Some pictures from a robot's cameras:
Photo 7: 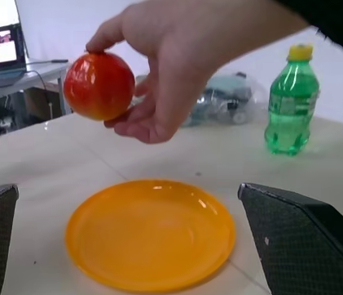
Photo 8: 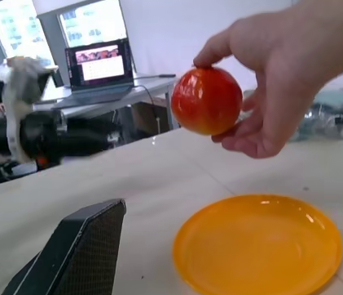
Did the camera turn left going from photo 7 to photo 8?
Yes

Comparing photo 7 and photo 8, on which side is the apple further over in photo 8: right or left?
Right

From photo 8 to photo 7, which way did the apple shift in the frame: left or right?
Left

